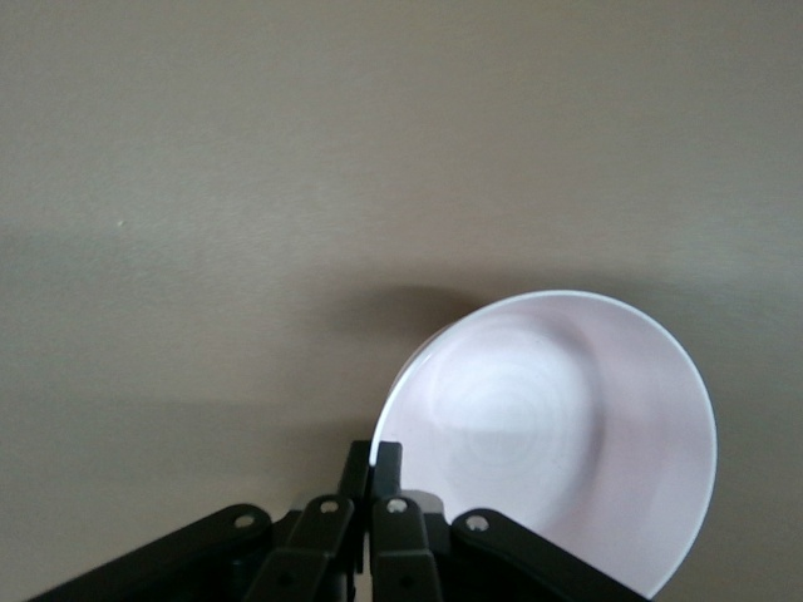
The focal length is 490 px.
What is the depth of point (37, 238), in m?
0.199
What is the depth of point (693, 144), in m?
0.204
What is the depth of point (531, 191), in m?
0.204
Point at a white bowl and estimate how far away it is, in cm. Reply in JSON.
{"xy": [556, 410], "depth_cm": 19.9}
